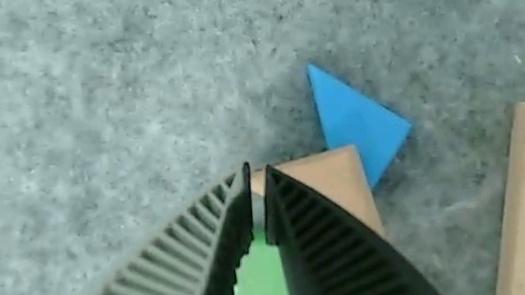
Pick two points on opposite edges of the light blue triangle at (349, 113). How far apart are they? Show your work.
Physical size ~ 1.8 cm
Endpoints: (328, 147), (362, 95)
Size in the image = sqrt((362 - 328)**2 + (147 - 95)**2) = 62 px
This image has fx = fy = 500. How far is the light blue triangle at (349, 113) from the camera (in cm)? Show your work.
Distance from the camera = focal length * physical size / size in the image = 500 * 1.8 / 62 = 14.5 cm
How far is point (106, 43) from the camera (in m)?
0.144
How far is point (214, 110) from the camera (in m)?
0.147
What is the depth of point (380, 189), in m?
0.153
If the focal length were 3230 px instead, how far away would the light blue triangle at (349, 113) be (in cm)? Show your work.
Distance from the camera = focal length * physical size / size in the image = 3230 * 1.8 / 62 = 93.8 cm
